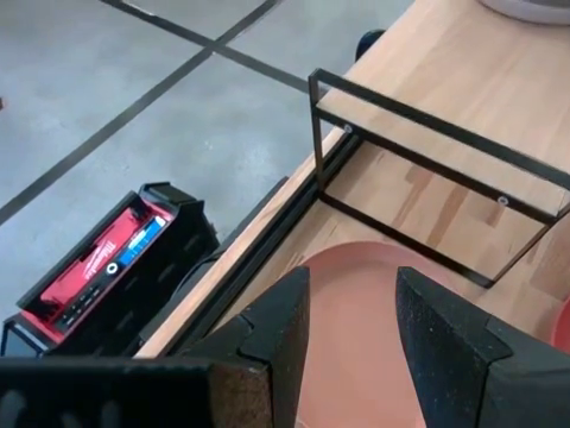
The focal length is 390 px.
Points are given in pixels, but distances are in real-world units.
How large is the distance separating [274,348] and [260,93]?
1927 mm

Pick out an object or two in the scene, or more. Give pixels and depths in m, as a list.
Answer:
- tan plate (350,279): 0.387 m

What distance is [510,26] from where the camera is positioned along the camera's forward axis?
351 mm

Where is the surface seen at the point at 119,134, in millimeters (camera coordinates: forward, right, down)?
(1842, -753, -362)

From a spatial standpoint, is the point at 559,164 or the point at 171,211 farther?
the point at 171,211

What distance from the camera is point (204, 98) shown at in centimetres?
191.4

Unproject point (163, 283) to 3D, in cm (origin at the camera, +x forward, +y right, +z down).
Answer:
(109.9, -33.3, 19.3)

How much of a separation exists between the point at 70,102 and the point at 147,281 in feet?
4.558

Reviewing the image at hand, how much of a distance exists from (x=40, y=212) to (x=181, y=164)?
1.896 feet

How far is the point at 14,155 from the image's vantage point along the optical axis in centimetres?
184.2

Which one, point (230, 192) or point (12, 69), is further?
point (12, 69)

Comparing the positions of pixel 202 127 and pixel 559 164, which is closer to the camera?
pixel 559 164

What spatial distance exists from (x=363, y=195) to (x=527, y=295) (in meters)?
0.199

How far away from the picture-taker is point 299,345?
0.085m

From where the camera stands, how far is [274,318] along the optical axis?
0.074m

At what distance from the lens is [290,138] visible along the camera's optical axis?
5.579 feet

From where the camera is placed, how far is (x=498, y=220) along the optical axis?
40.5 cm

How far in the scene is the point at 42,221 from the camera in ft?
5.291
